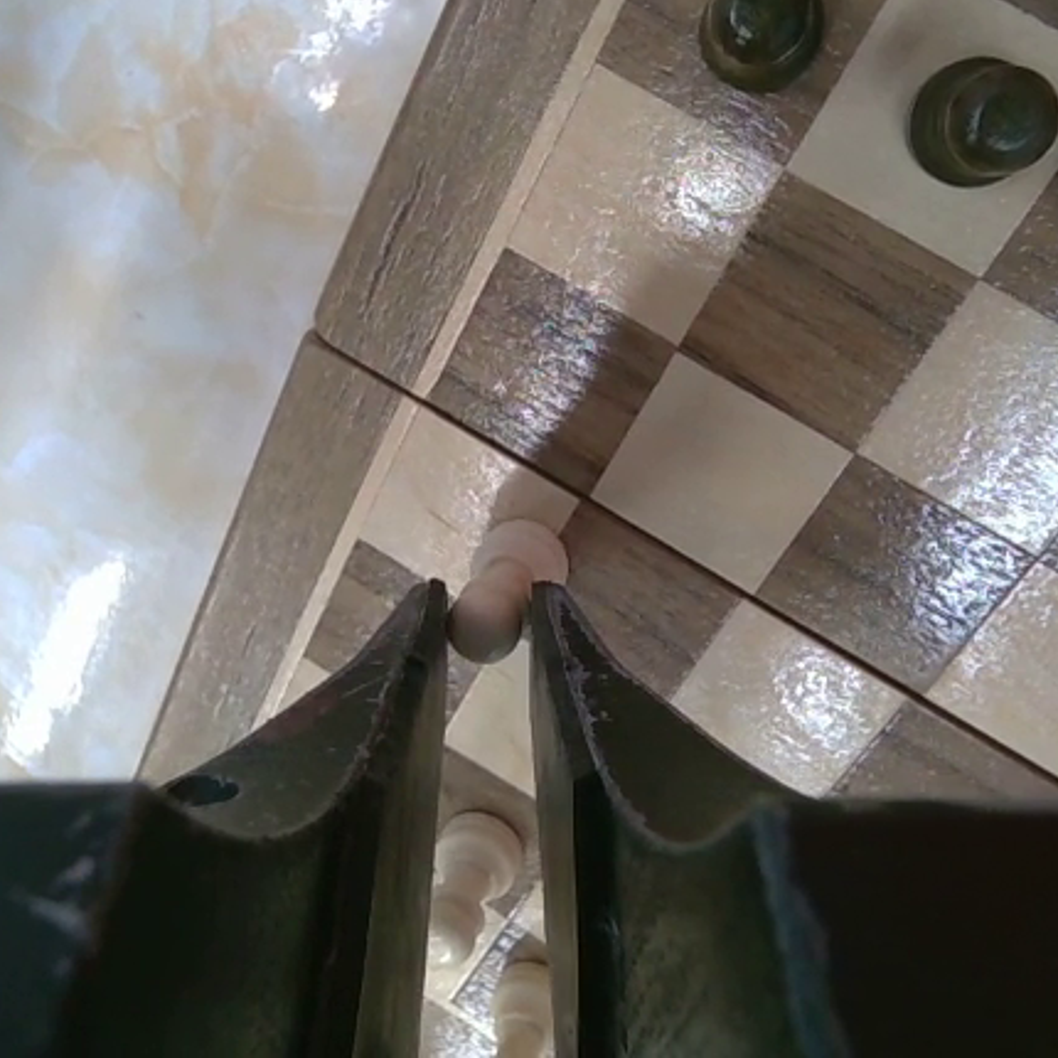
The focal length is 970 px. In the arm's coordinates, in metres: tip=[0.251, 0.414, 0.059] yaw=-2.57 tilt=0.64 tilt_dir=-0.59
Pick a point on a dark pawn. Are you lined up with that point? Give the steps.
Dark pawn: pixel (987, 116)
Going straight down, the gripper lands at: (490, 606)
Offset right in the image ~ 0.059 m
Offset up in the image ~ 0.070 m
Image right, in the arm's axes = (cos(yaw), sin(yaw)) = (cos(-2.57), sin(-2.57)) = (-0.841, -0.541)
Image up, in the arm's axes = (-sin(yaw), cos(yaw)) = (0.541, -0.841)
Move = offset right * image right + offset up * image up = 0.059 * (-0.841, -0.541) + 0.070 * (0.541, -0.841) = (-0.012, -0.091) m
Target = tip + move = (0.251, 0.414) + (-0.012, -0.091) = (0.239, 0.323) m
Distance to move = sqrt((-0.012)**2 + (-0.091)**2) = 0.092 m
Lined up (within 0.02 m)? 0.092 >= 0.02, so no
